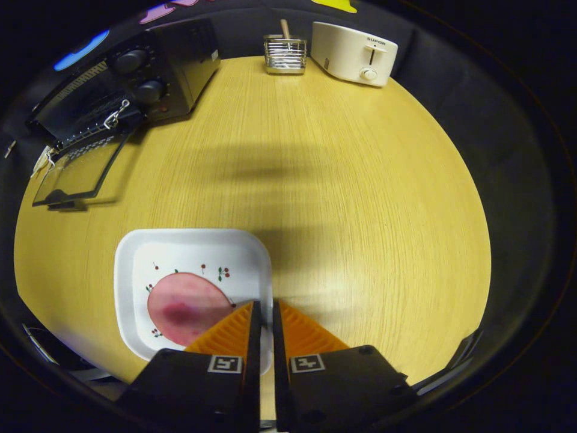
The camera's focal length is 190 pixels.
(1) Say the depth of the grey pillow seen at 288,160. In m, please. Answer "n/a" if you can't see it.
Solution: n/a
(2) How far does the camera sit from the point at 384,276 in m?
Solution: around 0.152 m
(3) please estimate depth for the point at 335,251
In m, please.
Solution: around 0.160 m
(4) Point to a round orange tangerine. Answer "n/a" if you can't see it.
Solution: n/a
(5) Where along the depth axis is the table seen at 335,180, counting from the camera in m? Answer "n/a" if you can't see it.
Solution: around 0.189 m
